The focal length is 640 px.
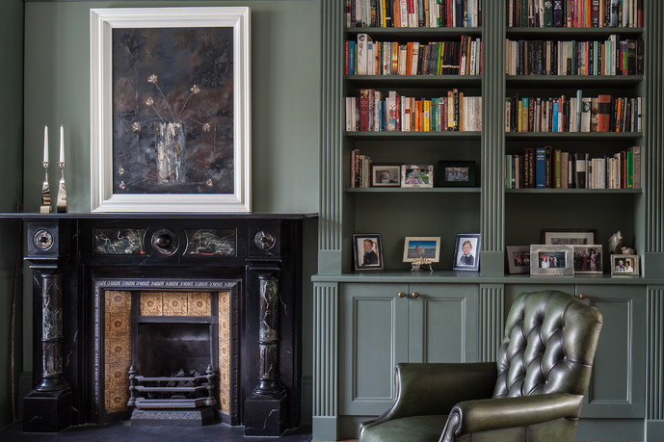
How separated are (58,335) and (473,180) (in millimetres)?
2774

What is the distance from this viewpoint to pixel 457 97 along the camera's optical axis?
397 centimetres

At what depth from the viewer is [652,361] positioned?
3.89 m

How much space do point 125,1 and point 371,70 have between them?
1.66 meters

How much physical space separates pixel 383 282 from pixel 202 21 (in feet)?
6.55

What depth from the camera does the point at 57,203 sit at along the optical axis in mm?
3933

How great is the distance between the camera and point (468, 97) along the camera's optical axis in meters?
3.95

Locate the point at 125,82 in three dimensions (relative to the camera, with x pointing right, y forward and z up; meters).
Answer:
(-1.33, 4.01, 0.90)

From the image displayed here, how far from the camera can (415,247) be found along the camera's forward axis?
4.19m

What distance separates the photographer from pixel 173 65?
4.01m

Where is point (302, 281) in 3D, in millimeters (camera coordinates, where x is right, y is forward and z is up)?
(-198, 4155, -394)

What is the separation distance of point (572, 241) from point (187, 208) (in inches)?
98.0

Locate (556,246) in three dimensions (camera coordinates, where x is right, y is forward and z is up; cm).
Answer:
(135, 400, -15)

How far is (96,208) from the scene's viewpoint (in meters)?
4.01

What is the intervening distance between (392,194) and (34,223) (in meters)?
2.28

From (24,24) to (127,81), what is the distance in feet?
2.69

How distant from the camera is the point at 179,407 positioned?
13.1 feet

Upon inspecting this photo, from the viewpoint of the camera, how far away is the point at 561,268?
13.1 ft
